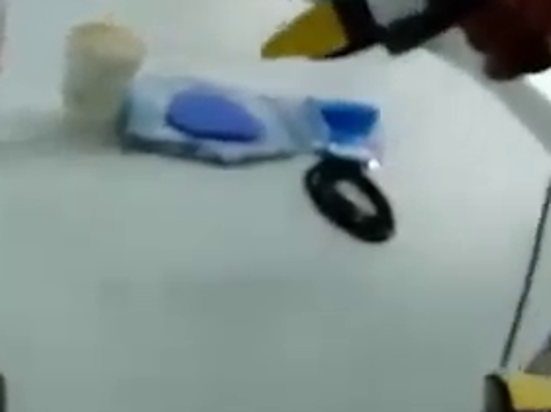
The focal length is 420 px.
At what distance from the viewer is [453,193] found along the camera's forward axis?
607 mm

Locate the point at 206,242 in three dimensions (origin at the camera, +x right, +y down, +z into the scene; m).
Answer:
(-0.051, 0.027, 0.308)

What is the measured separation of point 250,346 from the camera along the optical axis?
258mm

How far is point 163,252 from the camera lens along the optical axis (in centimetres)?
28.2

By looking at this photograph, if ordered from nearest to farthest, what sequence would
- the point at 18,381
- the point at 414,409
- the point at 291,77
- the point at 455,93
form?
the point at 18,381, the point at 414,409, the point at 291,77, the point at 455,93

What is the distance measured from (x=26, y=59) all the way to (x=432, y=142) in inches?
26.19

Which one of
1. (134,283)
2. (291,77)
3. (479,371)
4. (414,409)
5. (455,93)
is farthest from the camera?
(455,93)

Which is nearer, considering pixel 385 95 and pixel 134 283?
pixel 134 283

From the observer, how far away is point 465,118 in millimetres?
1053

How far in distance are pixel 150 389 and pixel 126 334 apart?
3.6cm

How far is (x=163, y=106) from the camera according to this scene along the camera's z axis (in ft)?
1.29

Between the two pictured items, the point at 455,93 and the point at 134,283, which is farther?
the point at 455,93

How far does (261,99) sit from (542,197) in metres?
0.82

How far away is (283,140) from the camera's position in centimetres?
45.5

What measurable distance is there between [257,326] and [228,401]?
0.06 m

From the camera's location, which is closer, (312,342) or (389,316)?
(312,342)

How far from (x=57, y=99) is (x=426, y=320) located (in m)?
0.40

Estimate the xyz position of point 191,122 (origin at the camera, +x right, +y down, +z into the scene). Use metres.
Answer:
(-0.080, -0.080, 0.390)

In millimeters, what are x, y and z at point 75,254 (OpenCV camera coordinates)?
(-128, 31, 245)

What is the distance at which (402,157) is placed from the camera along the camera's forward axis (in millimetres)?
610

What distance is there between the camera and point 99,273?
0.797 feet

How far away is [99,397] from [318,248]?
0.742 feet

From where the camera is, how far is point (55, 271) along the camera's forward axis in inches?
8.96
